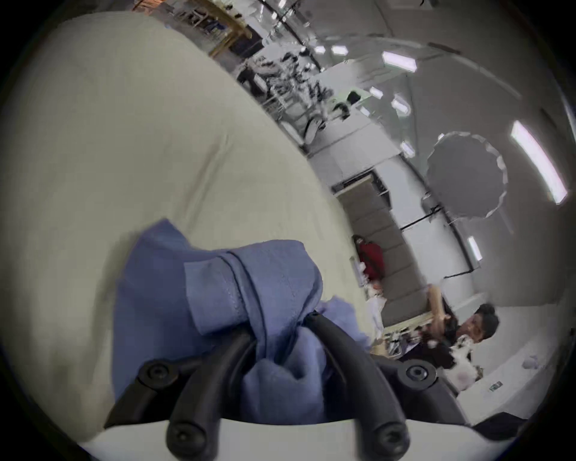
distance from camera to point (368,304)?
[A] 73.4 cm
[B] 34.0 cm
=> [A] 73.4 cm
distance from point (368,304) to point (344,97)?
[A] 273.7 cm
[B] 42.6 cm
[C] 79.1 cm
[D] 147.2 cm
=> [A] 273.7 cm
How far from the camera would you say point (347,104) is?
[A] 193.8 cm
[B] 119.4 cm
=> [A] 193.8 cm
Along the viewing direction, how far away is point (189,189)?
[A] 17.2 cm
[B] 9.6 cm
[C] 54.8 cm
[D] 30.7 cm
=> [A] 17.2 cm
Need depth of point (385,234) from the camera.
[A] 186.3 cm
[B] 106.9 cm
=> [B] 106.9 cm
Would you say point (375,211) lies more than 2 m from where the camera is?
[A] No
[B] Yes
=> [A] No
